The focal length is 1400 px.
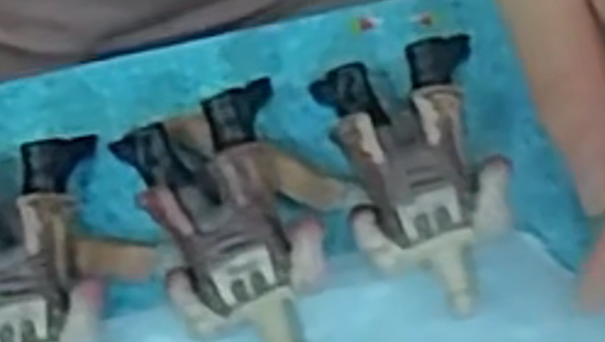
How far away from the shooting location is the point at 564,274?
0.314 meters

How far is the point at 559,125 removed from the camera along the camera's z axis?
0.288 meters

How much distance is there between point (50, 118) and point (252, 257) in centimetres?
6.4

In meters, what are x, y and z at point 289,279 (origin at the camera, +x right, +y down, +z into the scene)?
(-0.003, 0.023, 0.301)

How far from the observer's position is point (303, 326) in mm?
311

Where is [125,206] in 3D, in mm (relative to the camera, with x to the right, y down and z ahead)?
(-40, 8, 324)

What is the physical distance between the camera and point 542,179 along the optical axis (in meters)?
0.322

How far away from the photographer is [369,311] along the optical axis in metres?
0.312

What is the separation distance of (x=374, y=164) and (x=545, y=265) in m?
0.046

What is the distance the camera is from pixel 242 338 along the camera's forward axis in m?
0.311

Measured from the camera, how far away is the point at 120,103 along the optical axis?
33.1 cm

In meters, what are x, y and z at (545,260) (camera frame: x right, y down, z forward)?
(0.055, 0.020, 0.315)

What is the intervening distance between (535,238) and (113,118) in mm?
101

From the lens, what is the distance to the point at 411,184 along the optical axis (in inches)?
11.92

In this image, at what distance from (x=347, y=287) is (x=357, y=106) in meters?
0.040

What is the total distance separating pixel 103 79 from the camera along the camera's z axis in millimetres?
332

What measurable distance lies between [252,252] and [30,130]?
0.215 ft
